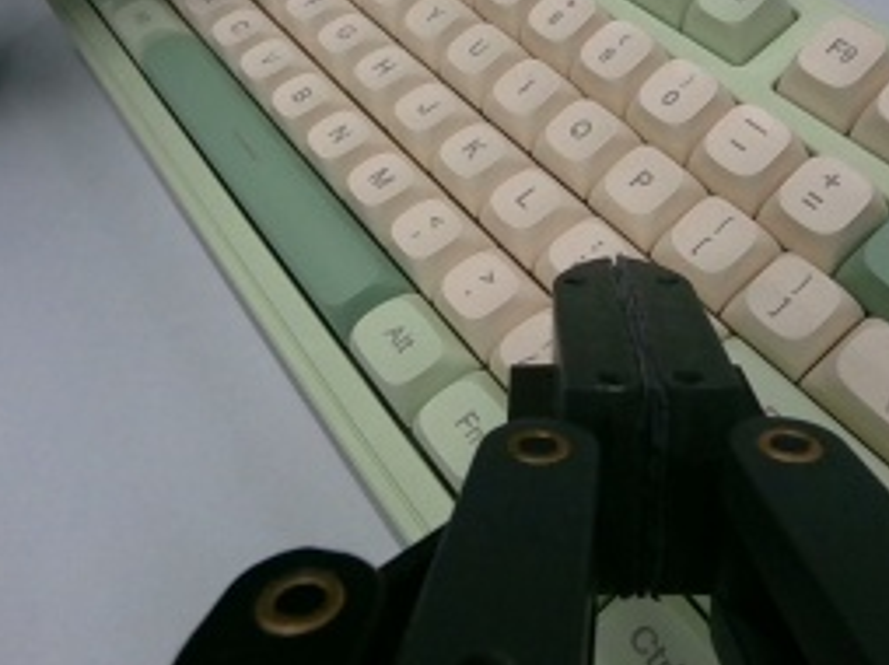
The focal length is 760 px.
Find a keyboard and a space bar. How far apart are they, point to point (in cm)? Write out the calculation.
Keyboard: at (502, 85), depth ~ 17.2 cm
Space bar: at (344, 274), depth ~ 15.6 cm
Difference in the image plane ~ 5.3 cm
Depth difference = 17.2 - 15.6 = 1.6 cm
Total distance = sqrt(difference in the image plane**2 + depth difference**2) = sqrt(5.3**2 + 1.6**2) = 5.5 cm
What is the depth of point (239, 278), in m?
0.17
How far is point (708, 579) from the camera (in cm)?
7.6
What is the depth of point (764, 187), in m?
0.14
